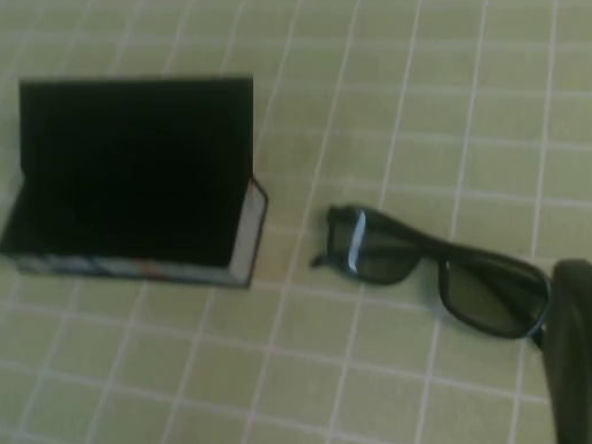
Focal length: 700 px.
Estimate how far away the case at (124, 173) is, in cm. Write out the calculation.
Actual span: about 16.1 cm
Edges: (21, 166), (256, 183)
Apparent span = sqrt((256 - 21)^2 + (183 - 166)^2) = 236 px
Distance from the camera = focal length * actual span / apparent span = 700 * 16.1 / 236 = 47.8 cm
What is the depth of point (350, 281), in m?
0.441
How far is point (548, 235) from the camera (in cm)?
42.6
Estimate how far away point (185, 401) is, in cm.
42.7
